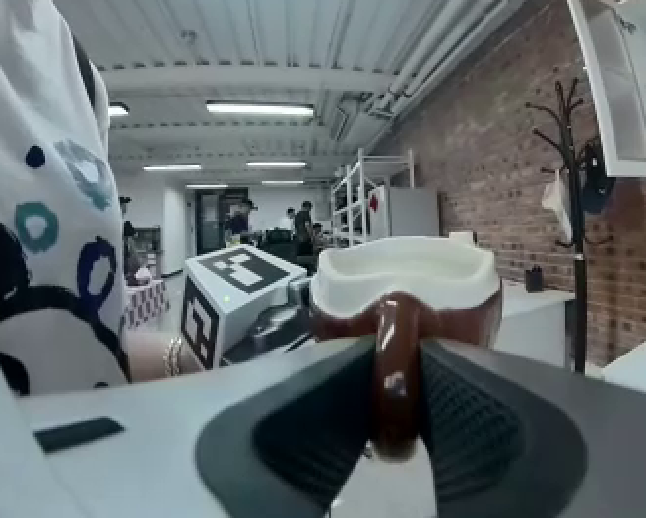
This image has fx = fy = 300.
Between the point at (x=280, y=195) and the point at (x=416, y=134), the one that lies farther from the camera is the point at (x=280, y=195).
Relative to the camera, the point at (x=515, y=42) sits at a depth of 4.4 ft.
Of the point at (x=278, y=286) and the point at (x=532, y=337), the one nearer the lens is the point at (x=278, y=286).
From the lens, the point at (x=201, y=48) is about 8.4 ft away.
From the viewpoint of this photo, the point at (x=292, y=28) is 7.3 ft away.
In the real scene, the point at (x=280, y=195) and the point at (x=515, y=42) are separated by 12.9 ft, point to point.
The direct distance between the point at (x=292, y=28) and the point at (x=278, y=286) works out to 9.6 ft.
